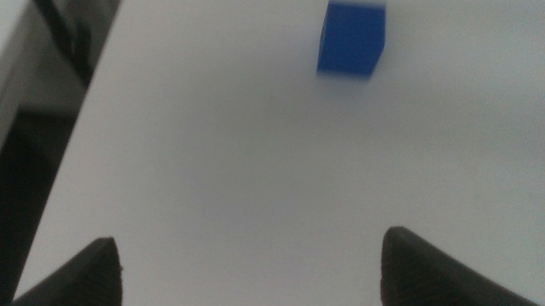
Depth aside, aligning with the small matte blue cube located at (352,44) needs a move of 8.5 cm to the right and 3.1 cm up.
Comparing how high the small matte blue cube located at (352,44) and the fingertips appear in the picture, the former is higher.
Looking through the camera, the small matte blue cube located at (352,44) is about 34.4 cm away.
